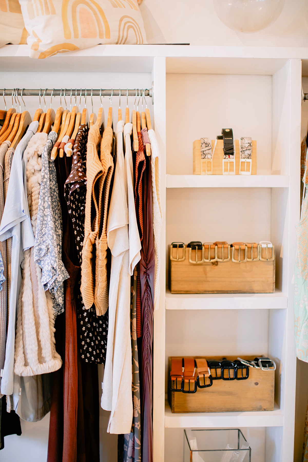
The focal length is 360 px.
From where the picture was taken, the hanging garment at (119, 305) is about 1.18 m away.
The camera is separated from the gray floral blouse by 1.16 m.
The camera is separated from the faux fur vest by 1.18 m.
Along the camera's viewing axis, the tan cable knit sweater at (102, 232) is 1.15 m out.
